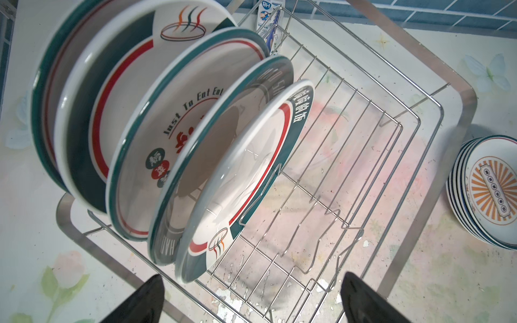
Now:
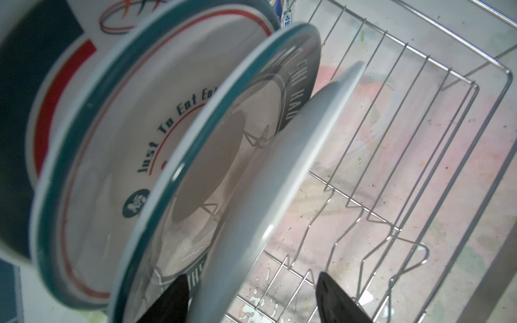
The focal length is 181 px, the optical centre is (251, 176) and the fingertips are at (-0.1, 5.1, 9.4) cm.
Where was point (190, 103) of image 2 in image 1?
[205, 94]
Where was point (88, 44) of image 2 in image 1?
[150, 42]
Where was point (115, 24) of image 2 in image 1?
[168, 34]
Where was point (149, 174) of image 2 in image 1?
[169, 138]
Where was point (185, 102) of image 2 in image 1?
[203, 92]
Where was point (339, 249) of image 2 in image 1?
[303, 241]
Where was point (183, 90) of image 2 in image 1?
[205, 84]
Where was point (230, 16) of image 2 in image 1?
[241, 45]
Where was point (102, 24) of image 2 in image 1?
[162, 33]
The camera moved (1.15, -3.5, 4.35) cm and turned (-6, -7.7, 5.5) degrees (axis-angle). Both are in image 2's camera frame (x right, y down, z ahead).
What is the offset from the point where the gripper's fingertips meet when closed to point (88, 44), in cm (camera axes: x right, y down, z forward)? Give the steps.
Same point in image 1: (150, 42)
Lens distortion: small
With the camera's turn undone = (150, 42) rotated by (6, 7.7, -5.5) degrees = (160, 31)
Shift in x = 160 - 88 = 72 px
Pixels from centre = 160 - 251 = -91 px
Depth = (focal length · move right - pixels from centre · move ahead) / shift = (181 · 1.15 - (-91) · 4.35) / 72 = (208.15 - (-395.85)) / 72 = 604 / 72 = 8.4 cm
Right of the camera ≈ -7.5 cm
Down from the camera ≈ -5.7 cm
From the fingertips = (right, down, depth) - fingertips = (-7.5, -5.7, 8.4) - (-0.1, 5.1, 9.4) = (-7.4, -10.8, -1.0) cm
Between the fingers? no
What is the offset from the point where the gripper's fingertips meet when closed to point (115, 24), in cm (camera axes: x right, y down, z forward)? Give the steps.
Same point in image 1: (168, 34)
Lens distortion: small
With the camera's turn undone = (168, 34) rotated by (6, 7.7, -5.5) degrees = (176, 18)
Shift in x = 176 - 115 = 61 px
Pixels from centre = 176 - 251 = -75 px
Depth = (focal length · move right - pixels from centre · move ahead) / shift = (181 · 1.15 - (-75) · 4.35) / 61 = (208.15 - (-326.25)) / 61 = 534.4 / 61 = 8.8 cm
Right of the camera ≈ -6.5 cm
Down from the camera ≈ -6.8 cm
From the fingertips = (right, down, depth) - fingertips = (-6.5, -6.8, 8.8) - (-0.1, 5.1, 9.4) = (-6.4, -11.9, -0.6) cm
Between the fingers? no
